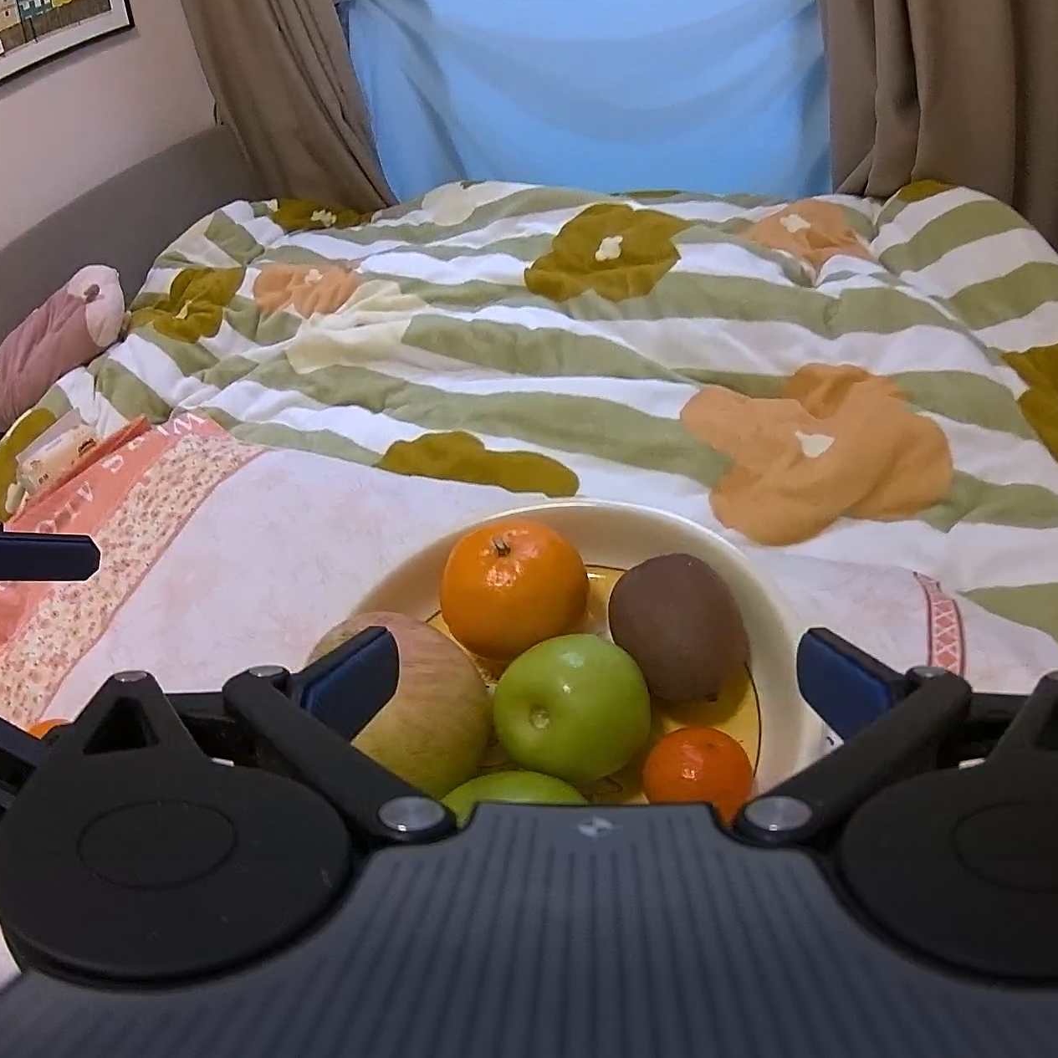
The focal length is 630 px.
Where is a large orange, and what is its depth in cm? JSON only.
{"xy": [514, 590], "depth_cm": 23.4}
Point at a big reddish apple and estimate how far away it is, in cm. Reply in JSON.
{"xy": [416, 707], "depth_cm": 18.4}
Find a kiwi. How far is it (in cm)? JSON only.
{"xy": [680, 627], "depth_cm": 22.3}
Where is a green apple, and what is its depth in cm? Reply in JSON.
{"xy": [573, 705], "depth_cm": 19.0}
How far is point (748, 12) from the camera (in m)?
0.99
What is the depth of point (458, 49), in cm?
121.7
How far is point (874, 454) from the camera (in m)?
0.55
